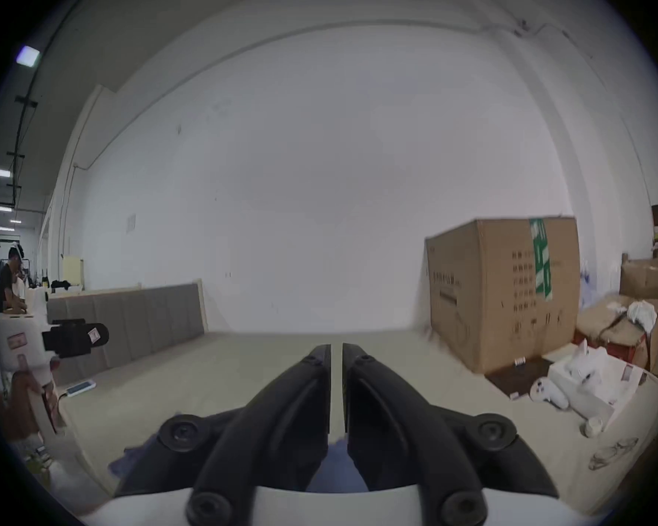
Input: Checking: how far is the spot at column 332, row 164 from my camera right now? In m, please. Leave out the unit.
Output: 1.21
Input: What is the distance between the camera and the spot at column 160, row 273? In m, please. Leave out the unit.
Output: 1.46
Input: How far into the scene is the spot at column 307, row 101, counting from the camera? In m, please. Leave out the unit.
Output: 1.24
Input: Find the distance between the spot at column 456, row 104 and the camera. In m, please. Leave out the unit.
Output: 1.05
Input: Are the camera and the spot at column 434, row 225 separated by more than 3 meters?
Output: no
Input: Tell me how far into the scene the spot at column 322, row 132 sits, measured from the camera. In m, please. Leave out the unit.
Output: 1.22
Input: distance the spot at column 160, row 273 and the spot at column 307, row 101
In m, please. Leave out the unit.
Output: 1.84
